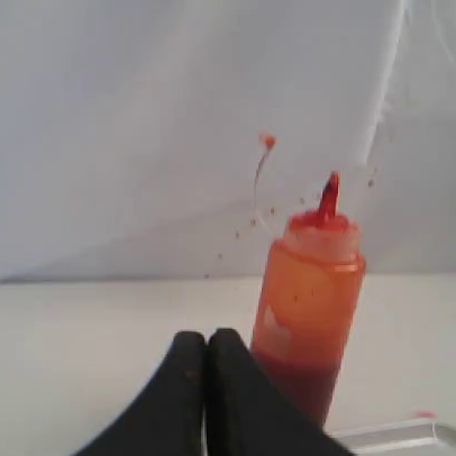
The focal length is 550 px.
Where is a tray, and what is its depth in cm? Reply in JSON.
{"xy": [432, 455], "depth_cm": 42.5}
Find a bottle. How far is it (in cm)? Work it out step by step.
Position in the image: (315, 270)
Endpoints: (263, 281), (355, 305)
Span in the image = sqrt((355 - 263)**2 + (305 - 281)**2) = 95 px
Physical span ~ 6.5 cm
Depth = focal length * physical span / span in the image = 550 * 6.5 / 95 = 37.6 cm
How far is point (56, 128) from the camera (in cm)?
54.4
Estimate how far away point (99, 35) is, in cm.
52.4
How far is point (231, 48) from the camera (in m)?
0.57
